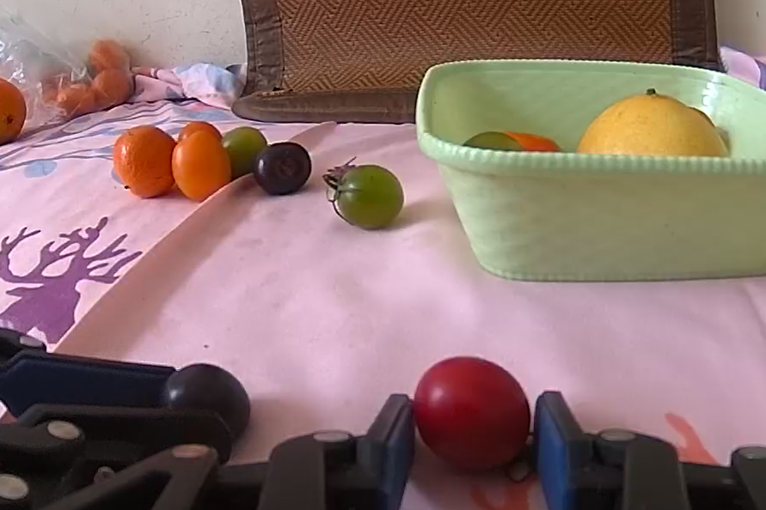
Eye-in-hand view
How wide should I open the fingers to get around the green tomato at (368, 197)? approximately 3.0 cm
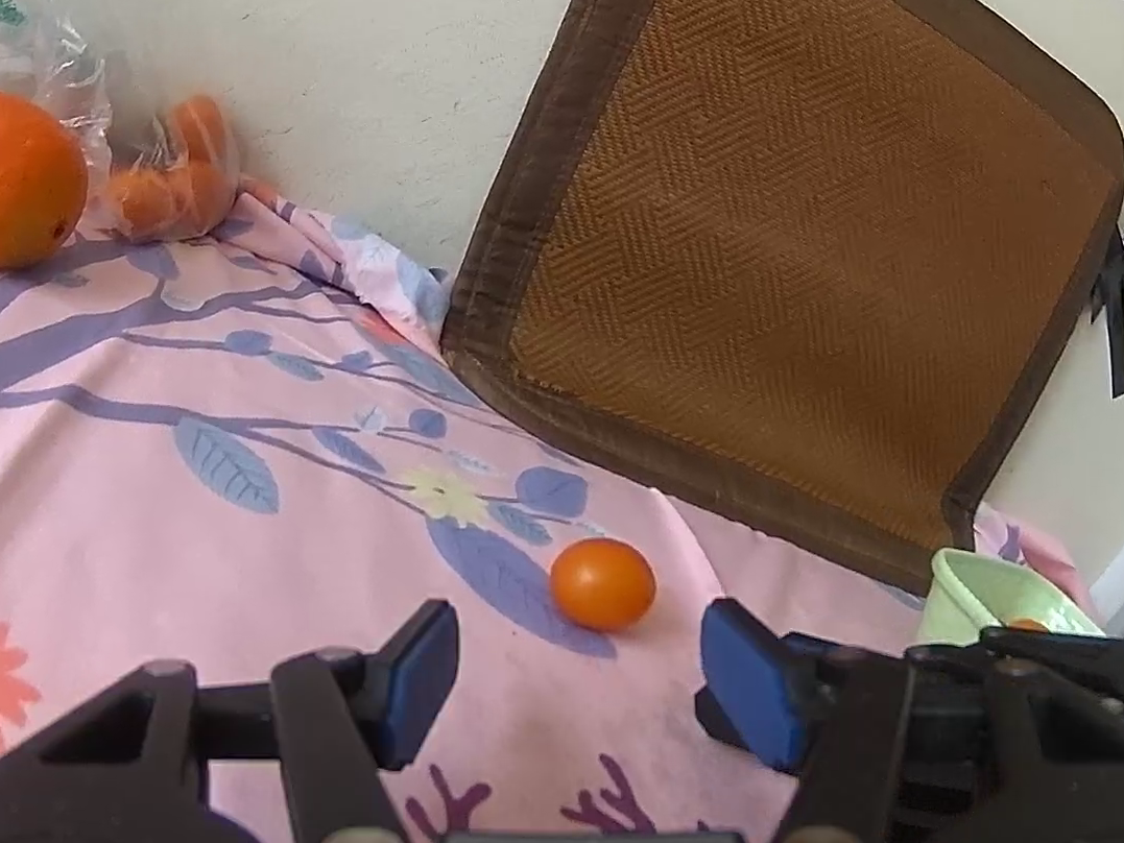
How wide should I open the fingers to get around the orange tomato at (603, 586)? approximately 3.3 cm
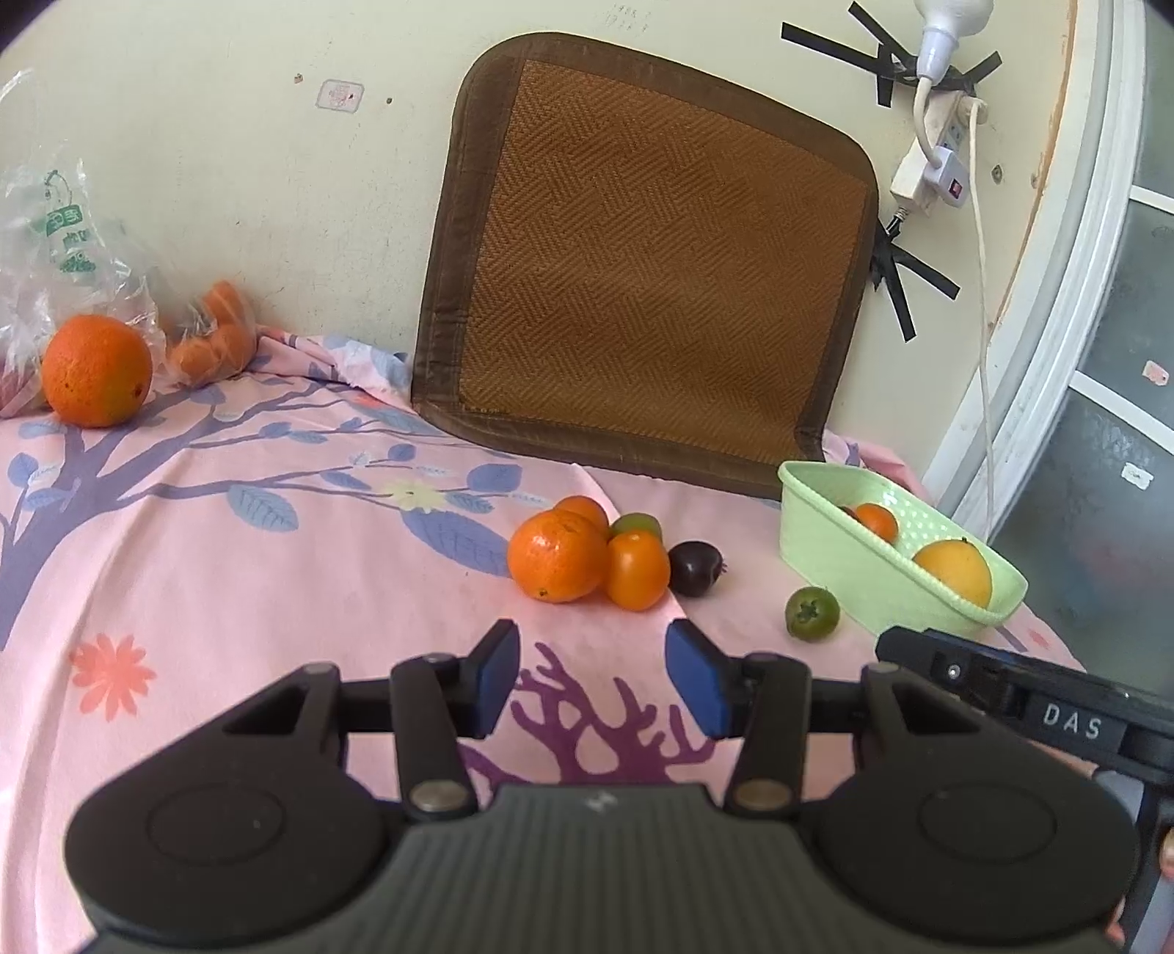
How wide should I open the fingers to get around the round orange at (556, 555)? approximately 4.0 cm
